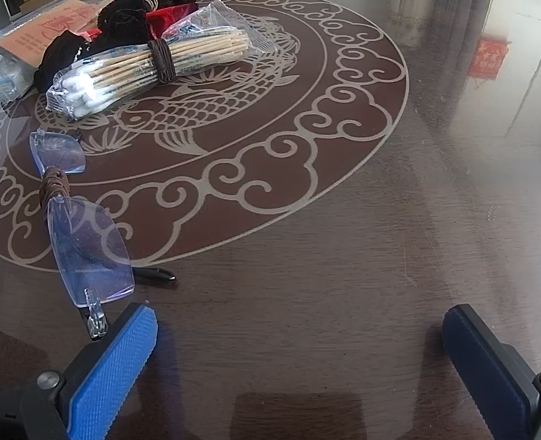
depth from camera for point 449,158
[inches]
6.0 inches
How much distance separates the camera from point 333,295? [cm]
12.0 centimetres
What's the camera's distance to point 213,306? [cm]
12.1 centimetres
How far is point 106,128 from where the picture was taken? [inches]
7.3 inches
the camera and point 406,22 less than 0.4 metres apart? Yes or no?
Yes
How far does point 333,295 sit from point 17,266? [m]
0.151 metres
